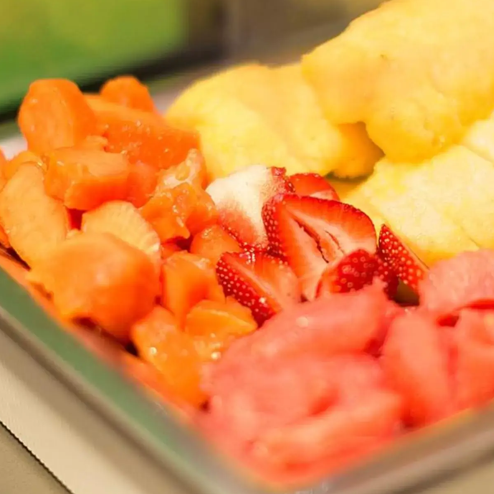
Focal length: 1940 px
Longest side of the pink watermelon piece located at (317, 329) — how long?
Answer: around 0.065 metres
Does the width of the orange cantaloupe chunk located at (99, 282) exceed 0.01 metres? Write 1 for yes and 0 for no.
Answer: 1
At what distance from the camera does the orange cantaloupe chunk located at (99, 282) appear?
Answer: around 0.710 metres
